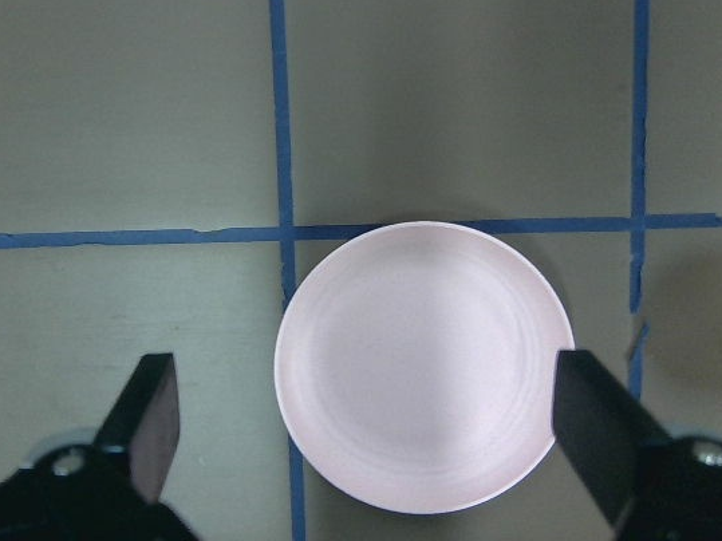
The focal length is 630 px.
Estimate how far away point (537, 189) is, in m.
0.43
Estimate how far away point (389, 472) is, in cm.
43.7
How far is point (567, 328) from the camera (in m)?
0.41
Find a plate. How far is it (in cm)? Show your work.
Pixel: (422, 336)
Edge pixels: (391, 508), (448, 223)
Span in the image = sqrt((448 - 391)^2 + (508 - 223)^2) = 291 px
True span: about 19.8 cm
Distance = focal length * true span / span in the image = 630 * 19.8 / 291 = 42.9 cm
